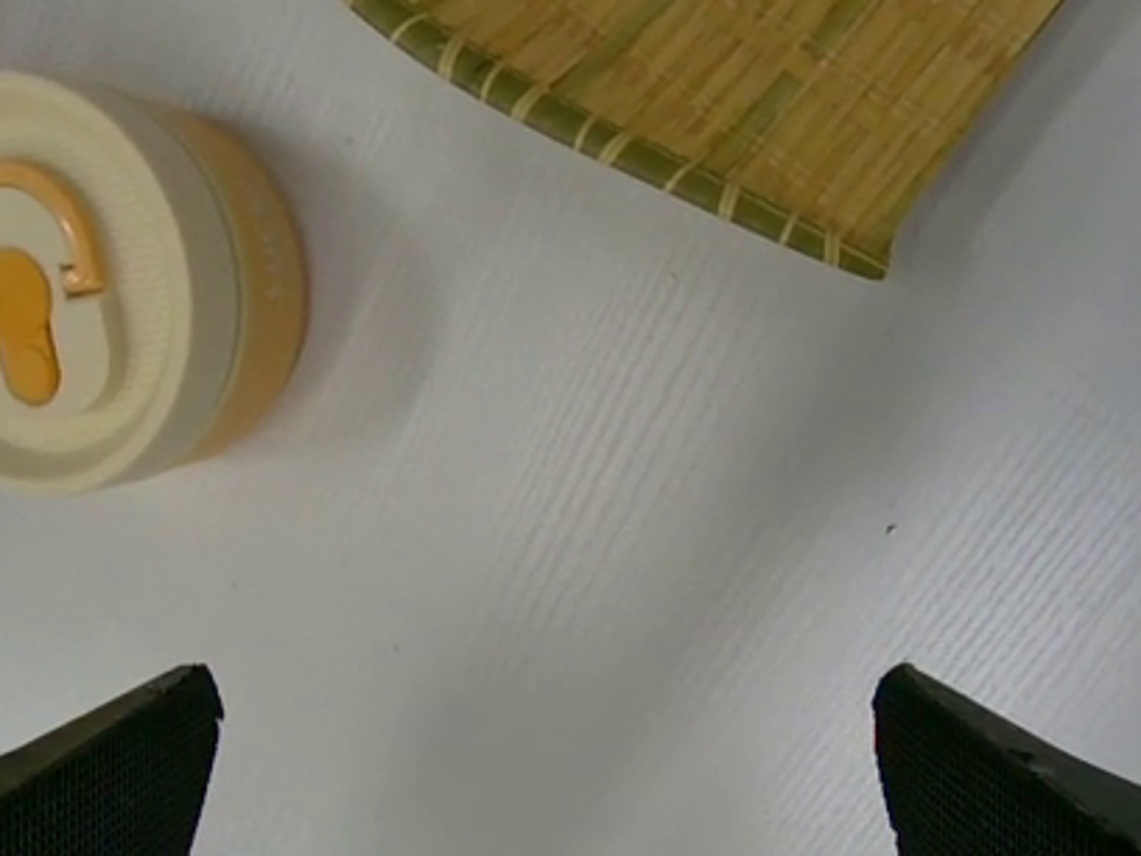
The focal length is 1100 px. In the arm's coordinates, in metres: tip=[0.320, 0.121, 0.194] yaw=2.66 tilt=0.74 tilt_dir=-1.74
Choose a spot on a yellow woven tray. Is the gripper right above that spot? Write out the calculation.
Yellow woven tray: pixel (767, 34)
Spot straight below the gripper: (710, 498)
Offset right in the image: about 0.014 m
Offset up in the image: about 0.122 m
Image right, in the arm's axes = (cos(yaw), sin(yaw)) = (cos(2.66), sin(2.66)) = (-0.886, 0.463)
Image up, in the arm's axes = (-sin(yaw), cos(yaw)) = (-0.463, -0.886)
Move = offset right * image right + offset up * image up = 0.014 * (-0.886, 0.463) + 0.122 * (-0.463, -0.886) = (-0.069, -0.102) m
Goal = tip + move = (0.320, 0.121) + (-0.069, -0.102) = (0.251, 0.019) m
Distance to move = sqrt((-0.069)^2 + (-0.102)^2) = 0.123 m
Lined up (within 0.02 m)? 0.123 >= 0.02, so no
